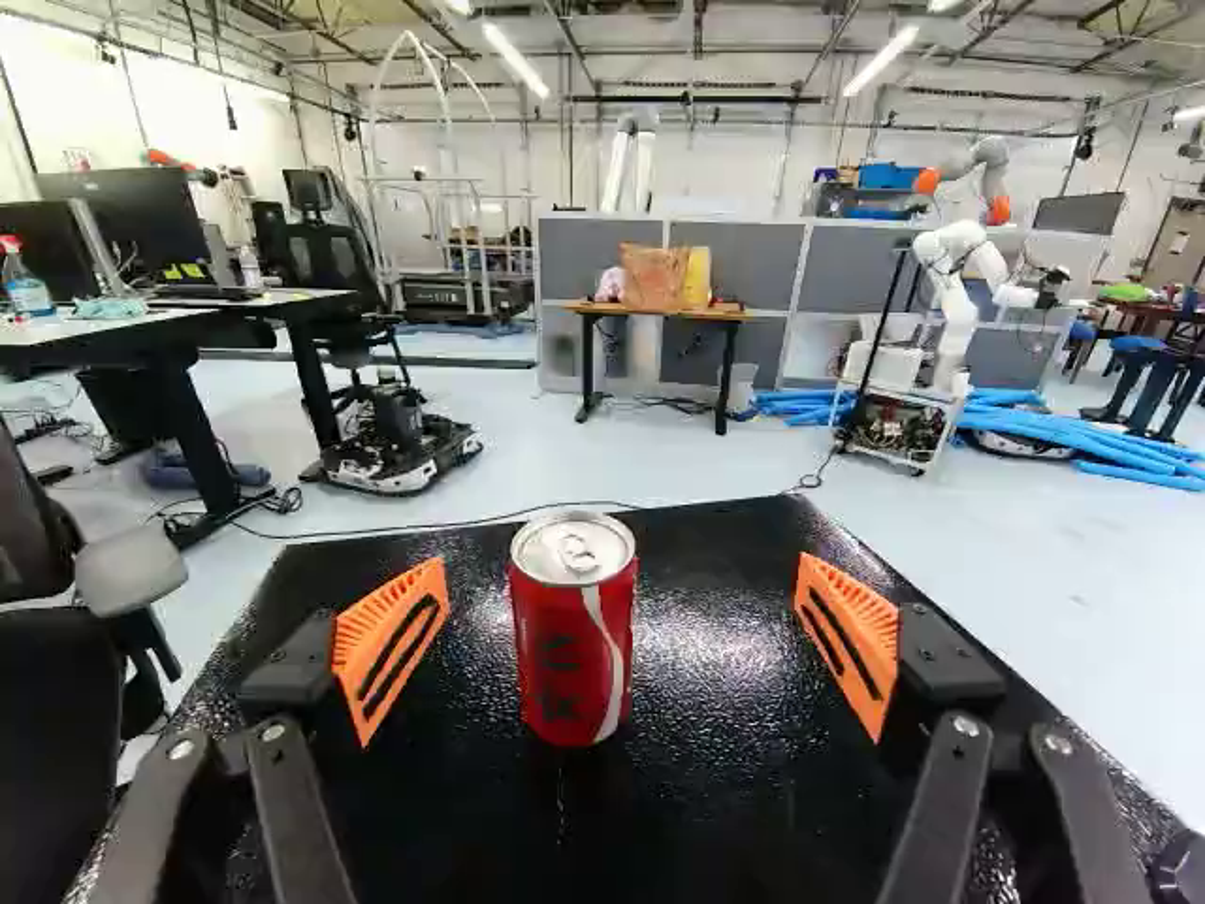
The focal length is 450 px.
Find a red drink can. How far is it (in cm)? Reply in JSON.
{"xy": [571, 643], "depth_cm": 18.8}
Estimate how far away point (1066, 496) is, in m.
2.19
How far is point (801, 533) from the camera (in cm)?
39.7
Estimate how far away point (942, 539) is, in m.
1.84
